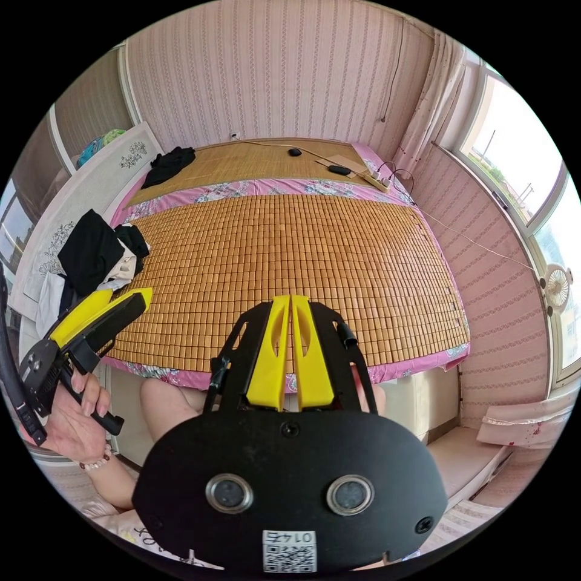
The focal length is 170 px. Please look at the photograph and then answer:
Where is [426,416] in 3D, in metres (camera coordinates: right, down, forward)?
(1.140, 1.009, 0.963)

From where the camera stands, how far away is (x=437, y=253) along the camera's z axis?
0.792m

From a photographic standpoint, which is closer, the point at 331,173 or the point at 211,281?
the point at 211,281

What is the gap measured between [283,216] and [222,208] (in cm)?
35.7

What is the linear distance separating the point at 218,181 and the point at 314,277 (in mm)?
964

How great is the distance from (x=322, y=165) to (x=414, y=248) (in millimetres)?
897

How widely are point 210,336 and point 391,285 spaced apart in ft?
2.527

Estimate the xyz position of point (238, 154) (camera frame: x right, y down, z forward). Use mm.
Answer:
(-465, -1222, 1114)

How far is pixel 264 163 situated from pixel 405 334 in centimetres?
141.7

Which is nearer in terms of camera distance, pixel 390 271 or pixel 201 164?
pixel 390 271

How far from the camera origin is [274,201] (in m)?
0.862

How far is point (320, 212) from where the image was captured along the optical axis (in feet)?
2.754

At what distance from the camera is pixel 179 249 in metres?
0.720

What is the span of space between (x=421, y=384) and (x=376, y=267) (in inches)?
45.47

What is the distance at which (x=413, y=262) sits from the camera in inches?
29.44

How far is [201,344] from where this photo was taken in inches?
22.01

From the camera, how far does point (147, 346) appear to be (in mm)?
534

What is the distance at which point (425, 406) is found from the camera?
39.35 inches

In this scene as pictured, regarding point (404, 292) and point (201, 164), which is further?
point (201, 164)

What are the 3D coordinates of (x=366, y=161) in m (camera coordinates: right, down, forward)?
(0.659, -1.209, 1.152)

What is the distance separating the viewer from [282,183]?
938mm
